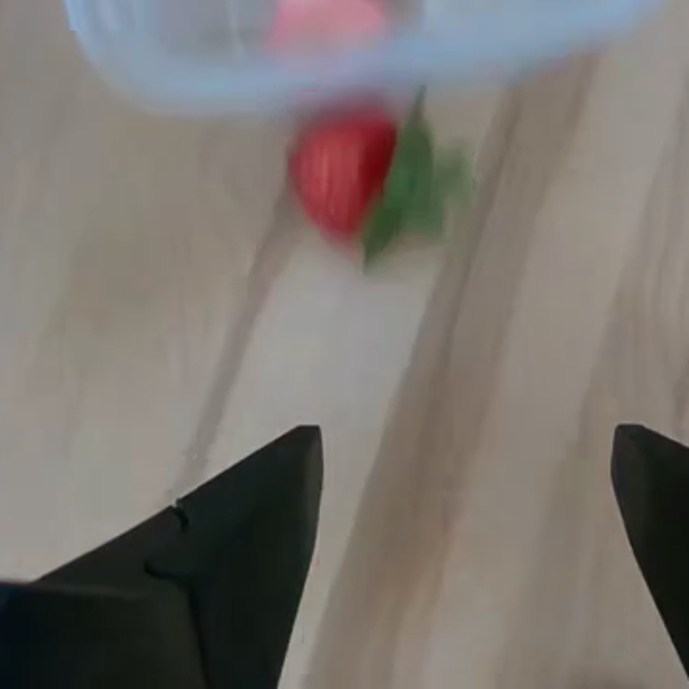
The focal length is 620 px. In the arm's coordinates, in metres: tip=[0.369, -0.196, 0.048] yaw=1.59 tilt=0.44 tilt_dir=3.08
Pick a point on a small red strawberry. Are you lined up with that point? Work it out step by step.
Small red strawberry: at (345, 171)
Spot straight below the gripper: (449, 442)
Offset right in the picture ≈ -0.026 m
Offset up in the picture ≈ 0.066 m
Picture right, in the arm's axes = (cos(yaw), sin(yaw)) = (cos(1.59), sin(1.59)) = (-0.019, 1.000)
Picture up, in the arm's axes = (-sin(yaw), cos(yaw)) = (-1.000, -0.019)
Move = offset right * picture right + offset up * picture up = -0.026 * (-0.019, 1.000) + 0.066 * (-1.000, -0.019) = (-0.066, -0.027) m
New position = tip + move = (0.369, -0.196) + (-0.066, -0.027) = (0.303, -0.223) m
Distance to move = sqrt((-0.066)^2 + (-0.027)^2) = 0.071 m
Lined up (within 0.02 m)? 0.071 >= 0.02, so no
